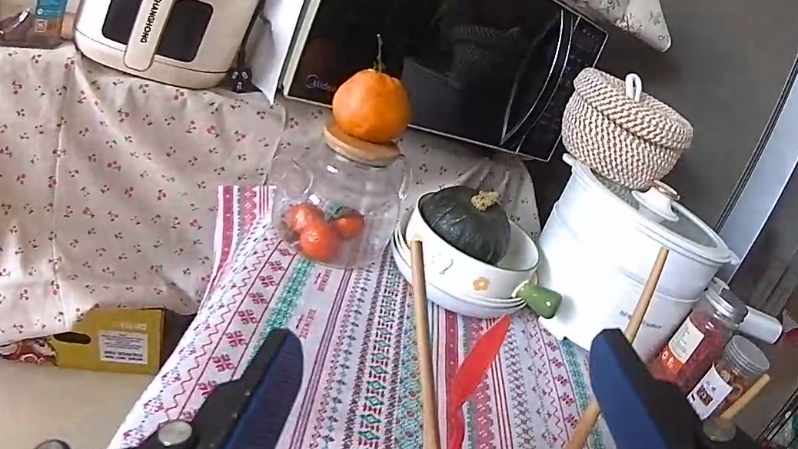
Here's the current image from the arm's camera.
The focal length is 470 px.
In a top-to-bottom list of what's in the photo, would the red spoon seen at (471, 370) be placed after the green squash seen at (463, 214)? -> yes
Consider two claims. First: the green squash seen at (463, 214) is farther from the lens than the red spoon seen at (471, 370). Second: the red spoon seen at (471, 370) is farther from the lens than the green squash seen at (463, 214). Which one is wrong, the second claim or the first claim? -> the second claim
